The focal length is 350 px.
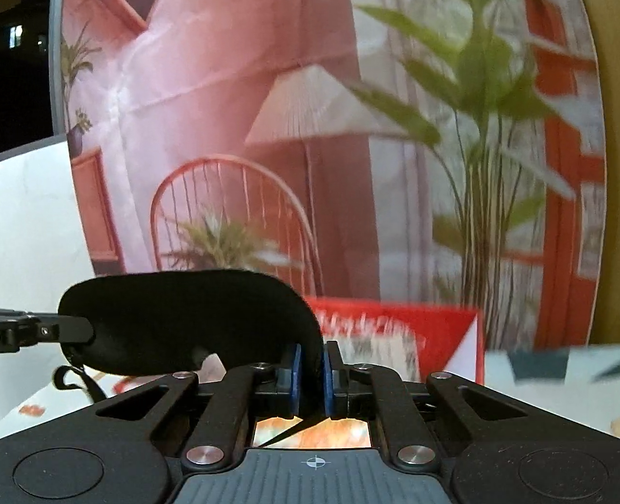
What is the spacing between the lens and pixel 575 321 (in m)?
0.501

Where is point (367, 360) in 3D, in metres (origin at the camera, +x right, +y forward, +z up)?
(0.070, 0.424, -0.133)

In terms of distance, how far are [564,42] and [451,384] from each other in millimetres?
604

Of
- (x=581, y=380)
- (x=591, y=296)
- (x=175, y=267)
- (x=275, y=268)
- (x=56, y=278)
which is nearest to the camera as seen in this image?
(x=581, y=380)

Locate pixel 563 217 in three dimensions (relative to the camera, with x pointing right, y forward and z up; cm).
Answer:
(41.0, 47.5, 6.0)

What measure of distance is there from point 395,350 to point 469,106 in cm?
38.6

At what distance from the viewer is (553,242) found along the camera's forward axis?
493 millimetres

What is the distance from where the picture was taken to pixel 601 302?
18.55 inches

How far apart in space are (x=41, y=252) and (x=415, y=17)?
129.9cm

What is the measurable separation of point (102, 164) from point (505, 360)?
1.007 m

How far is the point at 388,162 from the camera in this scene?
0.572m

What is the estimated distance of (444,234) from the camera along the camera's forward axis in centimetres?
57.3

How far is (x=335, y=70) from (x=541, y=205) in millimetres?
406

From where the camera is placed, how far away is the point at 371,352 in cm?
42.0

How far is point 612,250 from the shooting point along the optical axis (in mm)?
445

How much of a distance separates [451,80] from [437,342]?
0.396 meters

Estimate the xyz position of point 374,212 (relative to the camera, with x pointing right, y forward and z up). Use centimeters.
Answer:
(11.0, 60.8, 6.8)

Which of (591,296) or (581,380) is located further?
(591,296)

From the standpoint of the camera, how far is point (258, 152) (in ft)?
2.143

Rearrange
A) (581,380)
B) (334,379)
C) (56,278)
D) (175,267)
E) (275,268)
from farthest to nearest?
(56,278) > (175,267) > (275,268) > (581,380) > (334,379)

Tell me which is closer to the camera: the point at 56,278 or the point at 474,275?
the point at 474,275

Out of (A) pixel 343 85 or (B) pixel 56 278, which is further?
(B) pixel 56 278

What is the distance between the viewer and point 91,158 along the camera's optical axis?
0.840 metres
